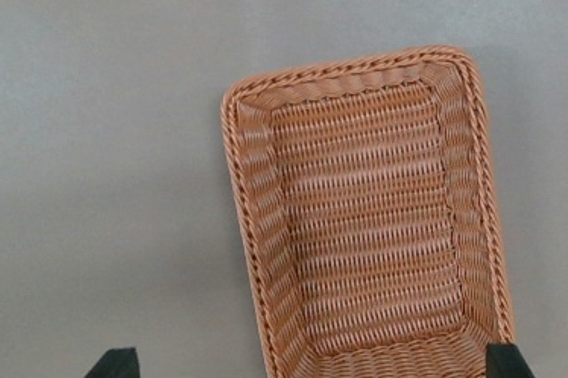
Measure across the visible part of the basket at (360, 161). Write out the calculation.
Actual span: about 24.2 cm
Opposite edges: (247, 252), (495, 211)
Span in pixels = sqrt((495 - 247)^2 + (252 - 211)^2) = 251 px
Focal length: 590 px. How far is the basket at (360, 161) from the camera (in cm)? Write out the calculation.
Depth = focal length * actual span / span in pixels = 590 * 24.2 / 251 = 56.9 cm
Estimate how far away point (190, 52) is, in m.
0.601
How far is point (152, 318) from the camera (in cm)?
63.4
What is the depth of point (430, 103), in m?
0.596
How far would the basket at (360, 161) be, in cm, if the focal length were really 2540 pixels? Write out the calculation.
Depth = focal length * actual span / span in pixels = 2540 * 24.2 / 251 = 244.9 cm
